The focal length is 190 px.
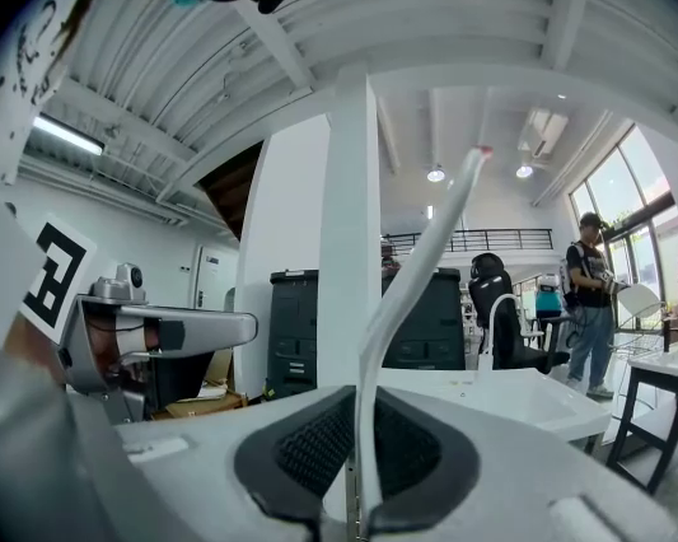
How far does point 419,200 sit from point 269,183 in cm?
545.4

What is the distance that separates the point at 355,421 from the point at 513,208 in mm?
7472

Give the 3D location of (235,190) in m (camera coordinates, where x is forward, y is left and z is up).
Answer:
(2.405, 1.386, 1.089)

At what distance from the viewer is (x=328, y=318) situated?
71.8cm

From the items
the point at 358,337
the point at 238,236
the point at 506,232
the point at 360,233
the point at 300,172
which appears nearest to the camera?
the point at 358,337

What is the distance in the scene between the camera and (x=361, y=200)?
2.505 feet

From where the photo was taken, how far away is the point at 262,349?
1.328m

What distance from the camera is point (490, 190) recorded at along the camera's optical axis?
496.2cm

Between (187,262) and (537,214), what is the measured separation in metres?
9.383

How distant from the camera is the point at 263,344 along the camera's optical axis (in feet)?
4.427

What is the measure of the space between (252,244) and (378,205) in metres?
0.952

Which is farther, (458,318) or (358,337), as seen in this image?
(458,318)

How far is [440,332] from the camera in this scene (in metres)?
0.957

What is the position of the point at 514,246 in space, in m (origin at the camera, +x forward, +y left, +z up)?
(4.449, -5.237, 0.885)

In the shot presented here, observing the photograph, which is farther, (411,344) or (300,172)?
(300,172)

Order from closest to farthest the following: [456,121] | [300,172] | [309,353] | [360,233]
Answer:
[360,233], [309,353], [300,172], [456,121]

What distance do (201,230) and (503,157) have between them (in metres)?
7.953

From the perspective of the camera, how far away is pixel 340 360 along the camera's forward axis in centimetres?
66.5

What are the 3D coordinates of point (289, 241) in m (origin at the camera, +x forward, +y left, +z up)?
(1.747, 0.450, 0.273)

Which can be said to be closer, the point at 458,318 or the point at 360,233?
the point at 360,233

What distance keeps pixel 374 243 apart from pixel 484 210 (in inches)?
252.47

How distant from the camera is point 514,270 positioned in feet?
13.901

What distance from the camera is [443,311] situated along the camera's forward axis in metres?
0.986
